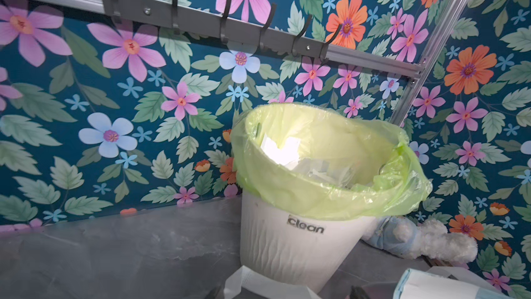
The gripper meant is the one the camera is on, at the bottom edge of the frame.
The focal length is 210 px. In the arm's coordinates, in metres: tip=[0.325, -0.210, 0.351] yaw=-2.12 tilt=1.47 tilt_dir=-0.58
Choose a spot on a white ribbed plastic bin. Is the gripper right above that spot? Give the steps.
White ribbed plastic bin: at (295, 249)
Spot straight below the gripper: below the picture
Error right in the picture ≈ 0.044 m
Error up in the picture ≈ 0.157 m
Picture right, in the arm's axes = (cos(yaw), sin(yaw)) = (cos(-2.12), sin(-2.12)) = (-0.522, -0.853)
Picture up, in the arm's axes = (-sin(yaw), cos(yaw)) = (0.853, -0.522)
Move = error right * picture right + error up * picture up = 0.044 * (-0.522, -0.853) + 0.157 * (0.853, -0.522) = (0.111, -0.119) m
Goal = tip + move = (0.325, -0.210) + (0.111, -0.119) = (0.436, -0.329) m
Length of the move = sqrt(0.111^2 + (-0.119)^2) = 0.163 m
Lined up (within 0.02 m)? 0.163 >= 0.02, so no
